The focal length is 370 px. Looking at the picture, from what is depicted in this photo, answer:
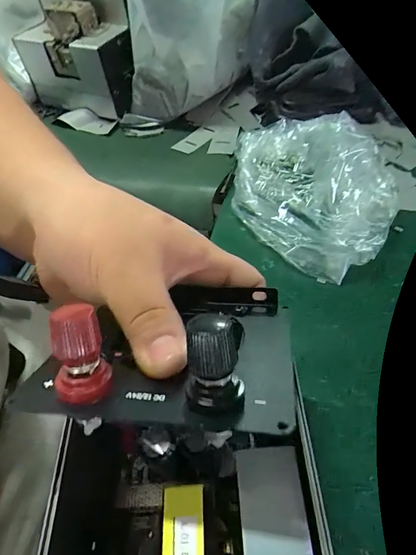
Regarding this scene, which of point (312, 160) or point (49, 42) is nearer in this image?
point (312, 160)

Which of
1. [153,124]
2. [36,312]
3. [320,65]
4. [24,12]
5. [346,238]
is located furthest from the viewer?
[24,12]

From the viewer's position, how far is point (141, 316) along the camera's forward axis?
0.480 ft

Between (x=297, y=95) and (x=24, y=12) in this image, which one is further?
(x=24, y=12)

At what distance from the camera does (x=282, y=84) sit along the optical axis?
389 mm

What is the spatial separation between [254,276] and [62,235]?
0.10 metres

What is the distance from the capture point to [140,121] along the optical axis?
40.8 cm

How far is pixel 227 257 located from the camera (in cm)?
20.0

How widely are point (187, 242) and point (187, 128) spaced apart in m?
0.26

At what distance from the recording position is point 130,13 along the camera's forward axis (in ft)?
1.23

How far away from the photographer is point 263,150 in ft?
1.15

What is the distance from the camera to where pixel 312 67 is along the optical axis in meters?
0.37

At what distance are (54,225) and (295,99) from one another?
0.30m

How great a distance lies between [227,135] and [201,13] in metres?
0.11

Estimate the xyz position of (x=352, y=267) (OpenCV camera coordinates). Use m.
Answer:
(0.102, -0.007, 0.263)

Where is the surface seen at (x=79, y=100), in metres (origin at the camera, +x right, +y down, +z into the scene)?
(-0.146, -0.201, 0.426)

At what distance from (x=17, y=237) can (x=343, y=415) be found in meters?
0.21

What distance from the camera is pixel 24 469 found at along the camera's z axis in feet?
0.69

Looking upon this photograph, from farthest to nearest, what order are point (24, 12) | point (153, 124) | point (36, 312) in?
point (24, 12), point (153, 124), point (36, 312)

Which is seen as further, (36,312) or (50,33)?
(50,33)

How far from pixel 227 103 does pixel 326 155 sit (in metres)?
0.15

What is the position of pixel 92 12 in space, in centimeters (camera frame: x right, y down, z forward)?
(-12.1, -27.8, 39.2)

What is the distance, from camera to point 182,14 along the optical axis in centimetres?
37.0
